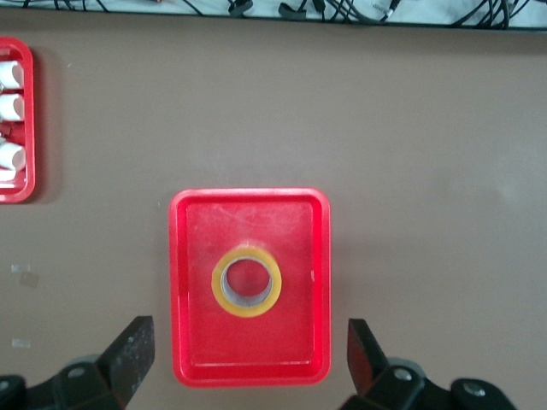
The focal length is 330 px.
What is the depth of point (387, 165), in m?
0.582
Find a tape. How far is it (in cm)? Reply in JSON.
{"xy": [244, 307], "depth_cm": 53.3}
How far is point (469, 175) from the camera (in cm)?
58.6
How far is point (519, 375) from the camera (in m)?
0.598
